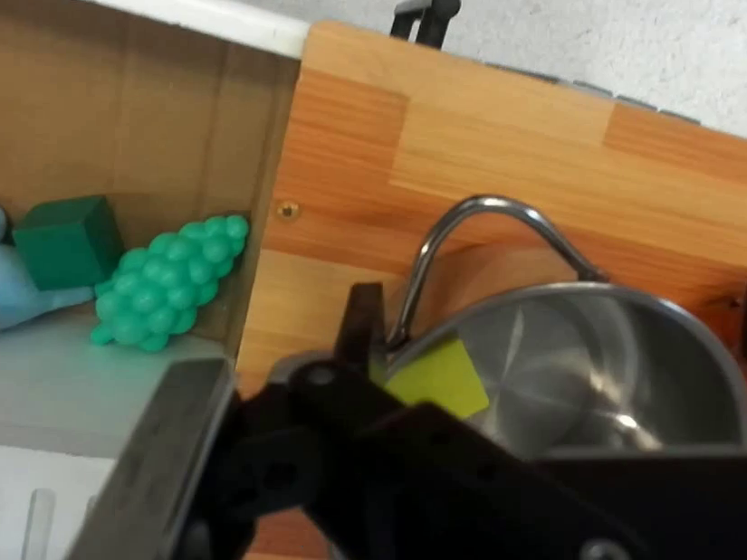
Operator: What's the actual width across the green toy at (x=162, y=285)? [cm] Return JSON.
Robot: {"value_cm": 3.8}
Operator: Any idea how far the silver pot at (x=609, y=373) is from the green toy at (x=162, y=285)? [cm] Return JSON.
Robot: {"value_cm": 19.2}
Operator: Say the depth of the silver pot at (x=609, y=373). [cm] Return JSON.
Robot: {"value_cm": 22.0}
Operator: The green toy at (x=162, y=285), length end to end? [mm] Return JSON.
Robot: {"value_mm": 70}
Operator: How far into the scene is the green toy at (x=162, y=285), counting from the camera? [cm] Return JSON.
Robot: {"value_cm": 28.8}
